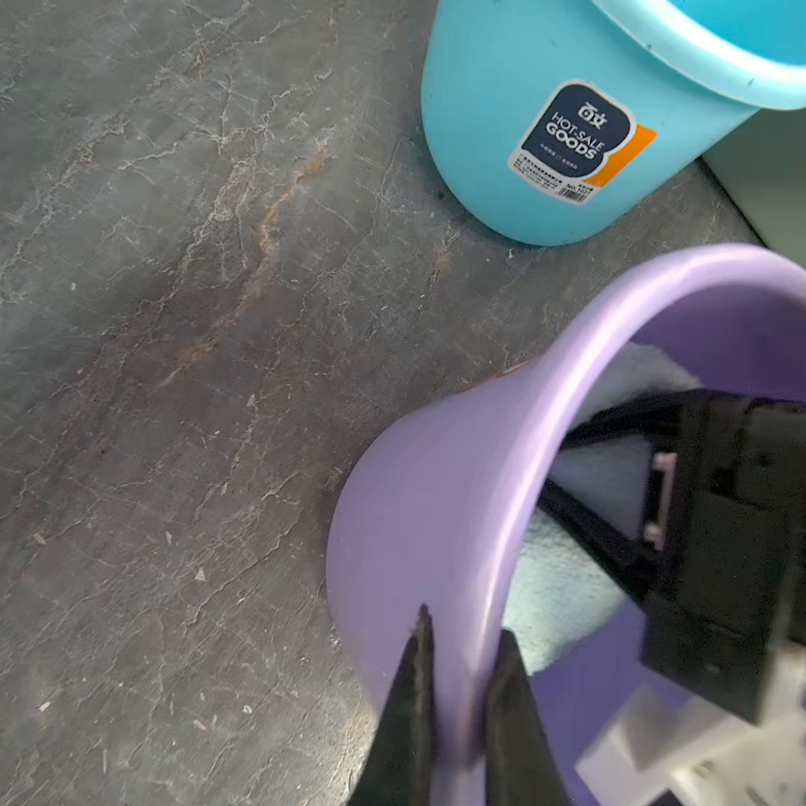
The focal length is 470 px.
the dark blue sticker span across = 0.04m.
